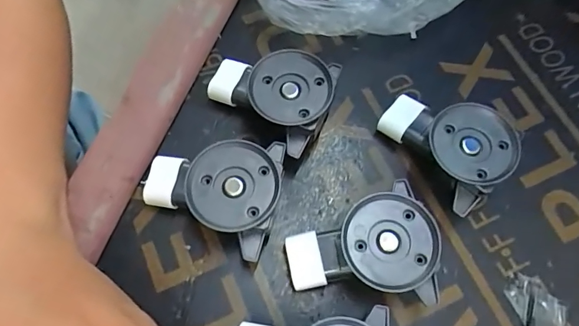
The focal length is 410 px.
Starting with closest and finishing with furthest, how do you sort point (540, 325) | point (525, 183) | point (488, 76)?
point (540, 325), point (525, 183), point (488, 76)

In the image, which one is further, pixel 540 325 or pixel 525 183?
pixel 525 183

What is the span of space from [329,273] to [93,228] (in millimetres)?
113

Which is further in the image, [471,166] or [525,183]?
[525,183]

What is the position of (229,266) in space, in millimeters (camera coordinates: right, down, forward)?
(-29, 50, 202)

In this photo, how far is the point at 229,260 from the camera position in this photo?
0.204 m

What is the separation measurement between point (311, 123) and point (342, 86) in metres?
0.046

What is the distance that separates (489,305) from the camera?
202mm

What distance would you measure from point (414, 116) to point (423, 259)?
80 millimetres

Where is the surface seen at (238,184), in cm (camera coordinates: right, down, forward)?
(-2.3, 1.0, 19.0)

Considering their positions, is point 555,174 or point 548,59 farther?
point 548,59

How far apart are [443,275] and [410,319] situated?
0.092ft

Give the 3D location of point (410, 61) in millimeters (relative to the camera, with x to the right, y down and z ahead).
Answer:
(73, -62, 251)

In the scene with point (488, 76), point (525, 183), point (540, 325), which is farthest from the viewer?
point (488, 76)

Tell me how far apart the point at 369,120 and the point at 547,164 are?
0.102 metres

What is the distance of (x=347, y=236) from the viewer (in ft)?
0.601

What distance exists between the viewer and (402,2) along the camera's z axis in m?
0.227

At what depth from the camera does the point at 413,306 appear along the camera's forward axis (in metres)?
0.200

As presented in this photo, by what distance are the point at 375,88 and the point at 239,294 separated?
13.9 cm

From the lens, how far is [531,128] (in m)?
0.238

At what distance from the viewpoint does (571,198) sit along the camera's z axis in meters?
0.223

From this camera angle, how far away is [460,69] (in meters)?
0.252

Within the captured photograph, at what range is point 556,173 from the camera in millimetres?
229
